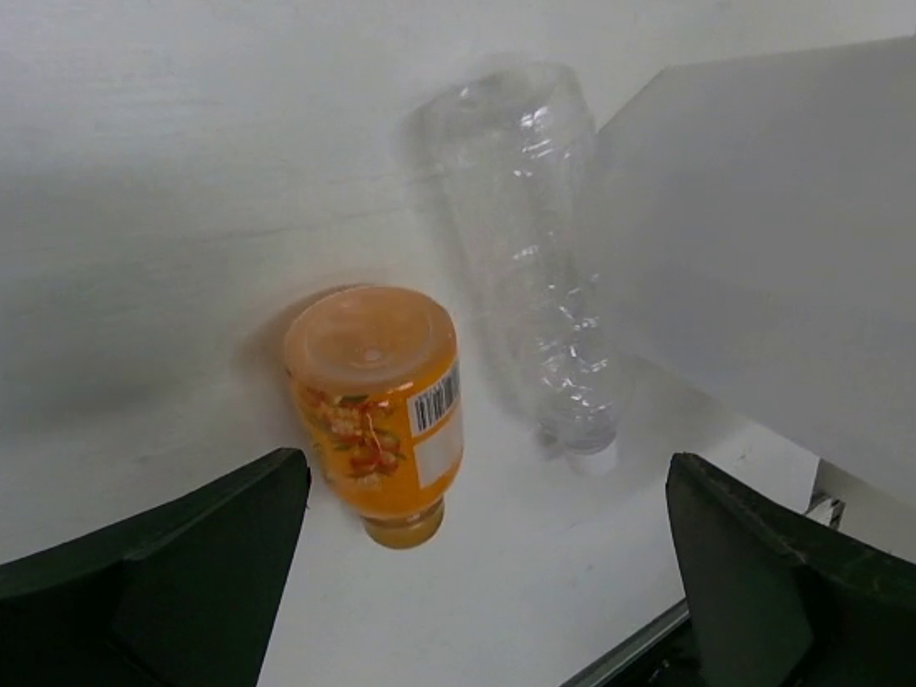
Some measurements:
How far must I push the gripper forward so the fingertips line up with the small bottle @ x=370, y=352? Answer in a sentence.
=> Only counting the approach direction, the small bottle @ x=370, y=352 is forward of the fingertip plane by 74 millimeters.
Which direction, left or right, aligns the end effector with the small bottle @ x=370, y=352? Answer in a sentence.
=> Measured against the claw, the small bottle @ x=370, y=352 lies left.
